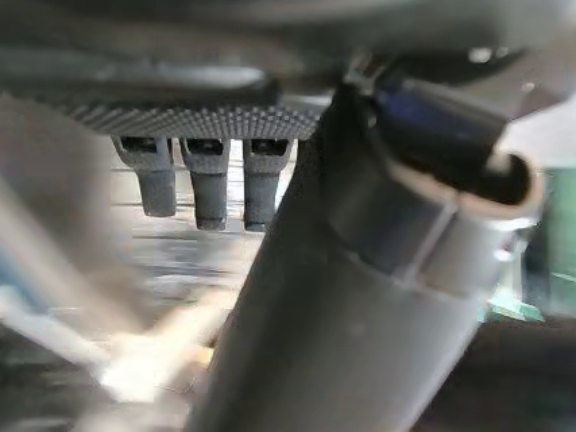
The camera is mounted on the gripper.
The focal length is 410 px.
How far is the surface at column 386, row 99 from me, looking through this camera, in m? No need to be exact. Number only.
0.05
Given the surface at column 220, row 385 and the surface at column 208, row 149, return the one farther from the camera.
surface at column 208, row 149
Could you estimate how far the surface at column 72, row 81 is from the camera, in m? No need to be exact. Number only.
0.06
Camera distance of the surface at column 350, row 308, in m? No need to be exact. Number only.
0.05
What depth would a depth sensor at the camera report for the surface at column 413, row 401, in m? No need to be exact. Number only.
0.06
